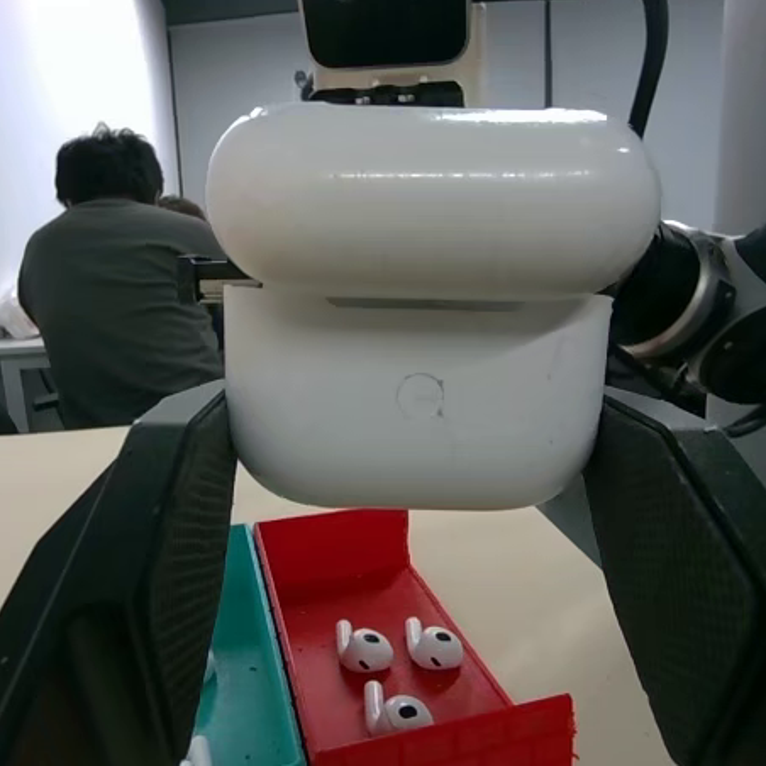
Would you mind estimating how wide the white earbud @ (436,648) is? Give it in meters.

roughly 0.025 m

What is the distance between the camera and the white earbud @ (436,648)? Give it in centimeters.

Close to 27.8 cm.

